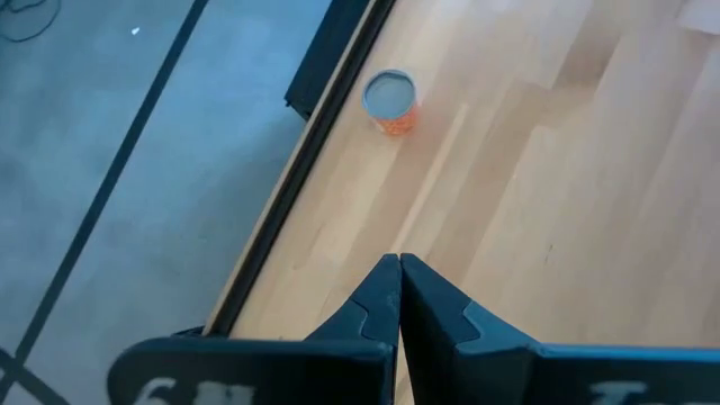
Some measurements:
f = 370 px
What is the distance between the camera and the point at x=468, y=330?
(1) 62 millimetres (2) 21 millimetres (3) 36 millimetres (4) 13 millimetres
1
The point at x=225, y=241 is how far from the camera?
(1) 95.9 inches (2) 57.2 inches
2
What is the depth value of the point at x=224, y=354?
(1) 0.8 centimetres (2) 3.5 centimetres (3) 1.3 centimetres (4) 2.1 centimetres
2
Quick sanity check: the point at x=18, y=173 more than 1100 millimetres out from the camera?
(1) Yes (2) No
1
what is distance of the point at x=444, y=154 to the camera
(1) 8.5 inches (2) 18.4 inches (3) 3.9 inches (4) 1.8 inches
2
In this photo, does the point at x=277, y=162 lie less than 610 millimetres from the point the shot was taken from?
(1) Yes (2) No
2
